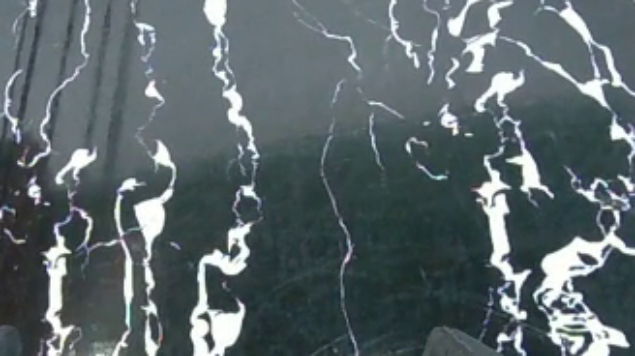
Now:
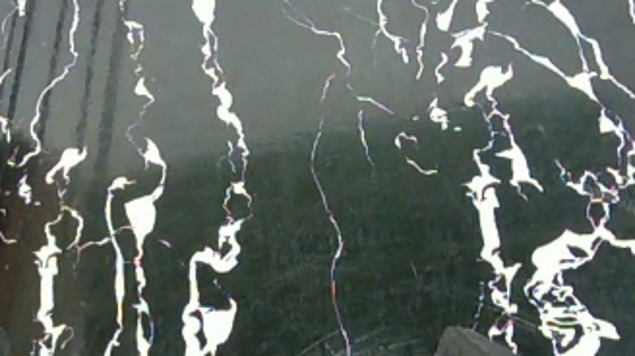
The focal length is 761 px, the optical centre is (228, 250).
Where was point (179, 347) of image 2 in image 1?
[186, 349]
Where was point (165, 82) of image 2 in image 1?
[176, 84]
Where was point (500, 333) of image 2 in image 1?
[509, 339]
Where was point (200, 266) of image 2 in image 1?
[209, 268]
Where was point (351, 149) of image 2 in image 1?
[361, 154]
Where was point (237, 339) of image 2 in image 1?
[245, 342]
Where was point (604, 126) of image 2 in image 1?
[616, 134]
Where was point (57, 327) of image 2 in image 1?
[65, 328]
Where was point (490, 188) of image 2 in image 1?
[500, 194]
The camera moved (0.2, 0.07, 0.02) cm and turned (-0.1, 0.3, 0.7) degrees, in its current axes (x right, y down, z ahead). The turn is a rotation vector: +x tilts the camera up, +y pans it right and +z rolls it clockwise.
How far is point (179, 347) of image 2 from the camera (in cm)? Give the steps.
In image 1: (186, 349)
Lens distortion: small
Corrected for the turn = (186, 349) rotated by (0.1, -0.3, -0.7) degrees = (183, 348)
Disparity in x = 183 - 179 = 4 px, too small to triangulate
Estimated depth ≈ 31.7 cm
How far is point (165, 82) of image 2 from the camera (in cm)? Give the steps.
In image 1: (176, 84)
Lens distortion: small
Corrected for the turn = (176, 84) rotated by (0.1, -0.3, -0.7) degrees = (170, 83)
Disparity in x = 170 - 165 = 5 px, too small to triangulate
Estimated depth ≈ 35.3 cm
